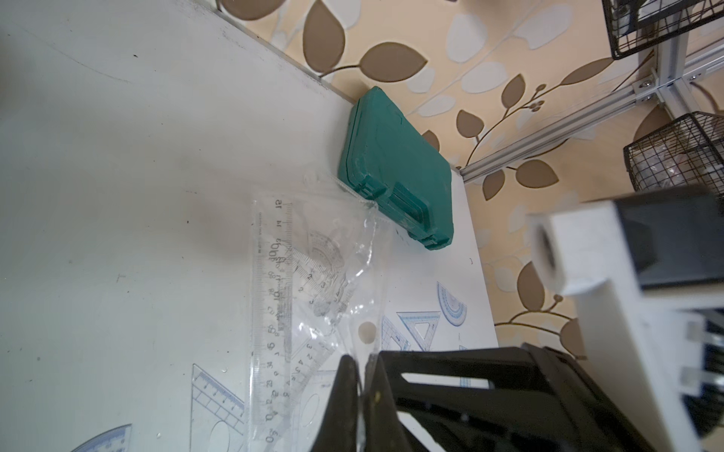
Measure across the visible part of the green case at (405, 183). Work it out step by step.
True span ≈ 25.9 cm
Edge pixels: (349, 121), (452, 235)
Span in pixels = √((452 − 349)² + (235 − 121)²) = 154 px
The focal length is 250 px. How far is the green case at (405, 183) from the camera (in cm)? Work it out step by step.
Depth = focal length × true span / span in pixels = 250 × 25.9 / 154 = 42.0 cm
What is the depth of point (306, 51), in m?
0.405
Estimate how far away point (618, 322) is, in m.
0.092
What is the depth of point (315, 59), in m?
0.419
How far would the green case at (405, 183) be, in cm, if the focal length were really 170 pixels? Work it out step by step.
Depth = focal length × true span / span in pixels = 170 × 25.9 / 154 = 28.6 cm
